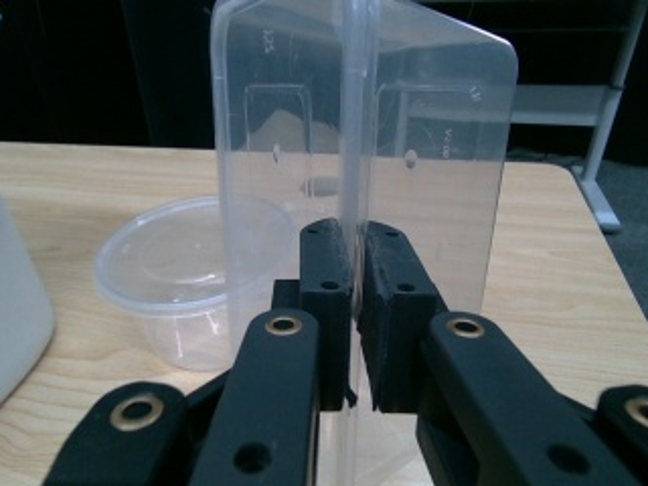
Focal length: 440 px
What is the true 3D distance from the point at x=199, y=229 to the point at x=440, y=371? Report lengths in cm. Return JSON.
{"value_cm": 27.1}
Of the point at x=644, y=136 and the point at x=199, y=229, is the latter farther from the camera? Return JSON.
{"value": false}
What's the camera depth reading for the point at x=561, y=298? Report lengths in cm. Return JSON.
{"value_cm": 30.3}
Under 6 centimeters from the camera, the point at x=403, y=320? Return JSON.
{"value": false}
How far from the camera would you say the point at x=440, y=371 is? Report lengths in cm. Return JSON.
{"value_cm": 6.9}
